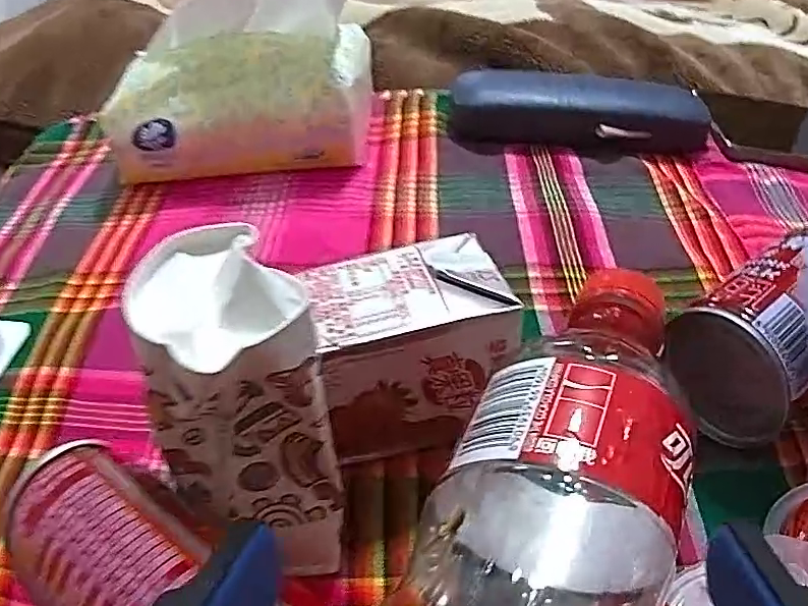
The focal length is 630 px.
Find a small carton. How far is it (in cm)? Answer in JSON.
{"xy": [410, 345], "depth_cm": 16.1}
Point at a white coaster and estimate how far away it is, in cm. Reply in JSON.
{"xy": [8, 341], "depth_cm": 20.5}
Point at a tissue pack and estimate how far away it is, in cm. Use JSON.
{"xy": [251, 79], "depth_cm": 26.7}
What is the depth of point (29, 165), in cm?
30.4
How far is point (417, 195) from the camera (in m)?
0.287
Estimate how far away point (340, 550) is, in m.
0.162
